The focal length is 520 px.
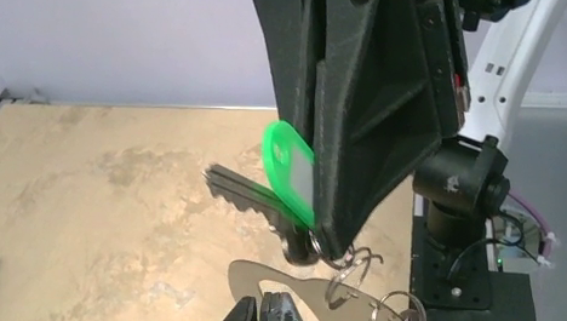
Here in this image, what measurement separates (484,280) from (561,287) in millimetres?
79

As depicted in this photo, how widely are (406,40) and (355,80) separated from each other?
1.58 inches

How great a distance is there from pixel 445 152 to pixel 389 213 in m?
0.170

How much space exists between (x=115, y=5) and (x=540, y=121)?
65.2 centimetres

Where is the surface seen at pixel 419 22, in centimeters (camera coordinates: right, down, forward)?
(4.9, -4.9, 19.0)

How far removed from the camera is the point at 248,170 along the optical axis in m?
0.731

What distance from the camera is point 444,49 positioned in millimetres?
192

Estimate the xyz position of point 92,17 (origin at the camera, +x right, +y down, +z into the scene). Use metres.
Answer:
(-0.300, -0.223, 0.853)

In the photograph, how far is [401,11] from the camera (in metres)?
0.186

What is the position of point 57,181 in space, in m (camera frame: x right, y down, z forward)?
(-0.326, 0.031, 0.759)

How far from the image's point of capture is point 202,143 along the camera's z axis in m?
0.787

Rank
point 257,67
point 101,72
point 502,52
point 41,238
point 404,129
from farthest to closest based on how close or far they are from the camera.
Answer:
1. point 101,72
2. point 257,67
3. point 41,238
4. point 502,52
5. point 404,129

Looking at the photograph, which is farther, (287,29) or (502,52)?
(502,52)

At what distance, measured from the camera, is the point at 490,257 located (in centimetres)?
56.8

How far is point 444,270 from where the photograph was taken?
0.555 m

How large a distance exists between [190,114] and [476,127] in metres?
0.489

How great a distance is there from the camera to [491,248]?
0.576 meters

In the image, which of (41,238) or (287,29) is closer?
(287,29)

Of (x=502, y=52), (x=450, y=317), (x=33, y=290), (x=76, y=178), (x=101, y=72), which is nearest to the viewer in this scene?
(x=502, y=52)

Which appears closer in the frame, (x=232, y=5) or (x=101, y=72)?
(x=232, y=5)

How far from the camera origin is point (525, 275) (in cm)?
54.5

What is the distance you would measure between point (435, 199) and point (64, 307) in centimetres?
42.9

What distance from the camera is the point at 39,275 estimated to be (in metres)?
0.629
